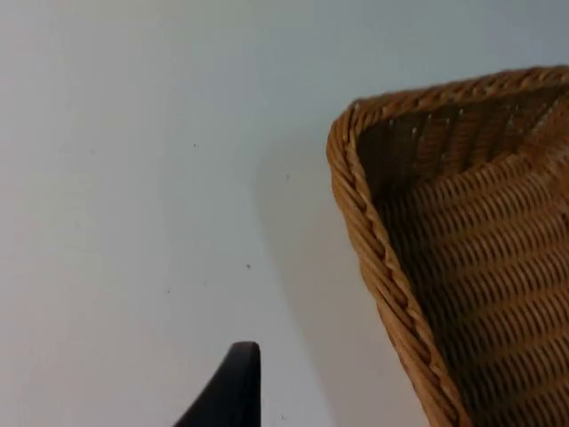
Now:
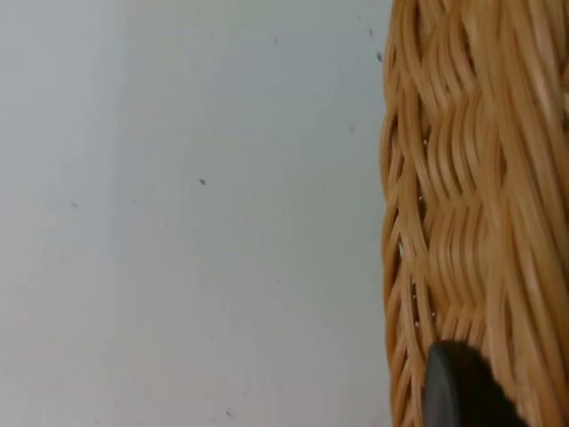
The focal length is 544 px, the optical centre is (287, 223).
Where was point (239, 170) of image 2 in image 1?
[277, 248]
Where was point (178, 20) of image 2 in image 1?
[223, 160]
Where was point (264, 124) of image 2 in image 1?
[290, 215]
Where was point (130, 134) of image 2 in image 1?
[202, 237]
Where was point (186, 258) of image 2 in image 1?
[249, 313]
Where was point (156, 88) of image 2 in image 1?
[215, 205]
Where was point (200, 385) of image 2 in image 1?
[272, 402]
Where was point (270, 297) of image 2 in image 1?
[313, 333]
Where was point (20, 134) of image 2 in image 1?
[136, 248]
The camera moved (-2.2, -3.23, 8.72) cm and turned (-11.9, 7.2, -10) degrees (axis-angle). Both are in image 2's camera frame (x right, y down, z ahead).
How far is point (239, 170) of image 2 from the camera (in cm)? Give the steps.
In image 1: (277, 248)
Lens distortion: small
Without the rotation = (277, 248) rotated by (11.9, -7.2, 10) degrees = (213, 126)
Shift in y = 126 - 170 = -44 px
Pixels from centre = 126 - 223 = -97 px
Depth = (focal length * move down - pixels from centre * move ahead) / shift = (544 * (-3.23) - (-97) * 8.72) / (-44) = (-1757.12 - (-845.84)) / (-44) = -911.28 / (-44) = 20.7 cm
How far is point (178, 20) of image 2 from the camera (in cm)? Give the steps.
In image 1: (223, 160)
Lens distortion: small
Without the rotation = (223, 160) rotated by (11.9, -7.2, 10) degrees = (171, 21)
Shift in x = 171 - 178 = -7 px, too small to triangulate
Depth by eye ~ 20.7 cm
